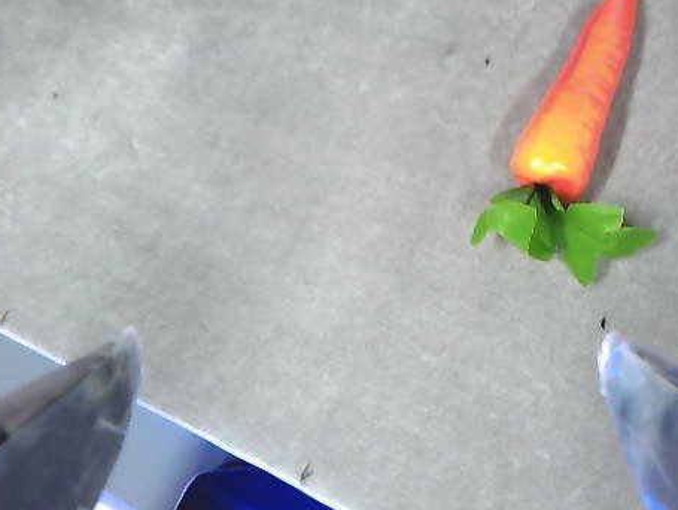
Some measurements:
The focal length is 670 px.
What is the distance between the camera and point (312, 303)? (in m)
0.369
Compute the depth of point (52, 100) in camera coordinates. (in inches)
18.8
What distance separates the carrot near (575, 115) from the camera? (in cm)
32.2
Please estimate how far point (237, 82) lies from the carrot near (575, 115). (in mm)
218
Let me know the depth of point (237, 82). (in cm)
43.4
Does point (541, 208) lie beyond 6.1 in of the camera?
Yes
